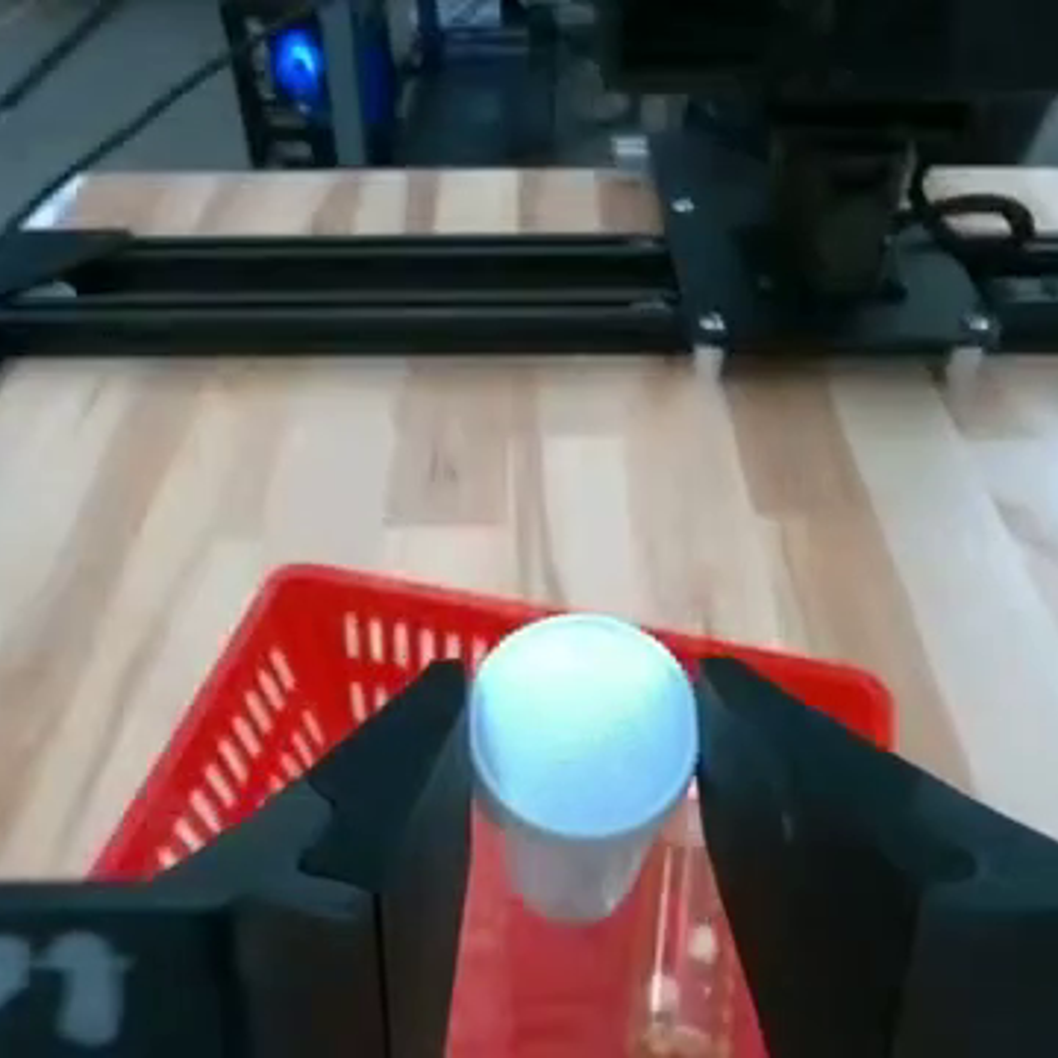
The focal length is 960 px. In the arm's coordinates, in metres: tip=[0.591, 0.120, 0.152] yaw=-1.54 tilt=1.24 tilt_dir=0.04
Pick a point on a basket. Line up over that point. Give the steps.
Basket: at (345, 630)
Where the gripper would land: (594, 705)
Offset right in the picture ≈ -0.056 m
Offset up in the picture ≈ 0.104 m
Picture right, in the arm's axes = (cos(yaw), sin(yaw)) = (cos(-1.54), sin(-1.54)) = (0.031, -1.000)
Picture up, in the arm's axes = (-sin(yaw), cos(yaw)) = (1.000, 0.031)
Move = offset right × picture right + offset up × picture up = -0.056 × (0.031, -1.000) + 0.104 × (1.000, 0.031) = (0.102, 0.059) m
Goal = tip + move = (0.591, 0.120) + (0.102, 0.059) = (0.693, 0.179) m
Length of the move = √(0.102² + 0.059²) = 0.118 m
Lined up already (within 0.02 m)? 0.118 ≥ 0.02, so no
